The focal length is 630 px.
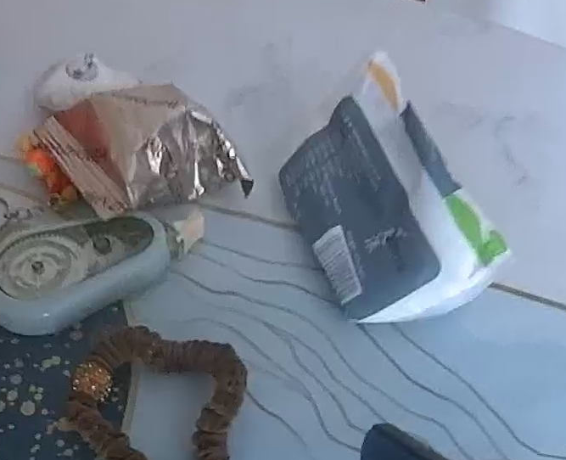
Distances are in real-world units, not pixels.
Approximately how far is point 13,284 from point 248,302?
96 millimetres

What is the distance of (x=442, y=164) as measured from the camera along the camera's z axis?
0.24 m

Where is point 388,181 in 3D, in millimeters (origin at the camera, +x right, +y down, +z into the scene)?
(42, -19, 248)

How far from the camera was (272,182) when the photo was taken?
12.38 inches

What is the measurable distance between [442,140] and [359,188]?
0.379ft

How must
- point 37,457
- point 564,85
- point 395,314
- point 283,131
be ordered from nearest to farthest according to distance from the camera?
point 37,457, point 395,314, point 283,131, point 564,85

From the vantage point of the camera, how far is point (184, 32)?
421mm

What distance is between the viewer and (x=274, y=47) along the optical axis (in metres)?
0.41

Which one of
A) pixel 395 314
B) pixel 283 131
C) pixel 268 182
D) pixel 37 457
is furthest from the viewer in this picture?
pixel 283 131

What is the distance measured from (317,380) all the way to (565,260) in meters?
0.15

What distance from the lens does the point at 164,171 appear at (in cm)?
26.5

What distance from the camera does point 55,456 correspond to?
0.20 m

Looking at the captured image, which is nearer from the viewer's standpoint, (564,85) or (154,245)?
(154,245)

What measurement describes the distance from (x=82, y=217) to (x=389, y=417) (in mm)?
161

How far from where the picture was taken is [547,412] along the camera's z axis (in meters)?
0.23

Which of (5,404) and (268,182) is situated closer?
(5,404)

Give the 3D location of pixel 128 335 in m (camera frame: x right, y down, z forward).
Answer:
(-0.057, 0.039, 0.229)

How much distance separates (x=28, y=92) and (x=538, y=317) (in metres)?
0.31

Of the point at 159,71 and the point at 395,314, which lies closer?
the point at 395,314

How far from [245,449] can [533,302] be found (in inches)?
5.86

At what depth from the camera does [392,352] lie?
0.25 m

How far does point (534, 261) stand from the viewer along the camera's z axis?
292 millimetres

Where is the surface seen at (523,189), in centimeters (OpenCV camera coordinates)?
(13.3, -2.4, 33.0)
